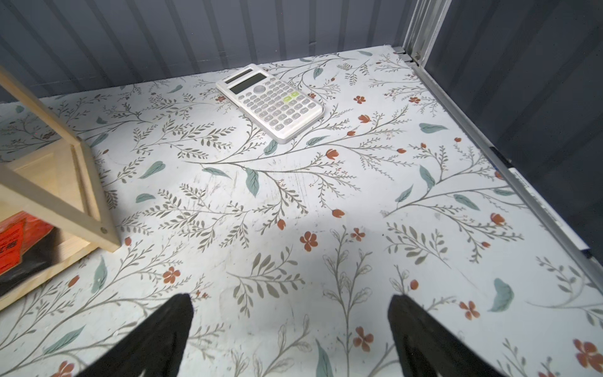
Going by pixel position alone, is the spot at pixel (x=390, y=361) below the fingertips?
Yes
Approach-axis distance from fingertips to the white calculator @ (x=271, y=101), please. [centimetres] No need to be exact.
Roughly 25 centimeters
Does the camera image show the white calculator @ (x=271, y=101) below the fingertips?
No
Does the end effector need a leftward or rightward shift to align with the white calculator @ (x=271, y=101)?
Left
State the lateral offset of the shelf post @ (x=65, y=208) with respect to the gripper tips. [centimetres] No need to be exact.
Left 18 centimeters
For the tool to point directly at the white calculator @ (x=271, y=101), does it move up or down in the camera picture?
Up
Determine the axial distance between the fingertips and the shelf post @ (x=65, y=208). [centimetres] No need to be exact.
Roughly 8 centimeters
